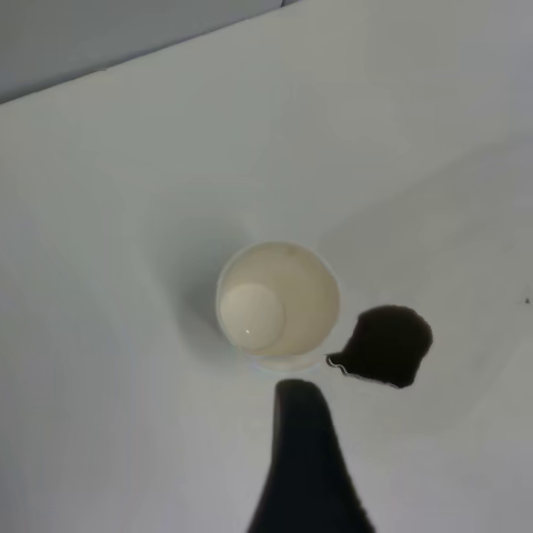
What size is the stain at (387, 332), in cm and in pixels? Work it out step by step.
Real span ≈ 7.2 cm
Edge pixels: (365, 379), (400, 307)
Span in pixels = √((400 - 365)² + (379 - 307)²) = 80 px
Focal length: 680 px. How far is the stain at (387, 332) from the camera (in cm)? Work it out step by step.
Depth = focal length × real span / span in pixels = 680 × 7.2 / 80 = 61.2 cm
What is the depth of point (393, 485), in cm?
57.3
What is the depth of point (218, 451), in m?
0.57
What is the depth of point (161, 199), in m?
0.61
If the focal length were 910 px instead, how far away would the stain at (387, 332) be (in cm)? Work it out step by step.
Depth = focal length × real span / span in pixels = 910 × 7.2 / 80 = 81.9 cm
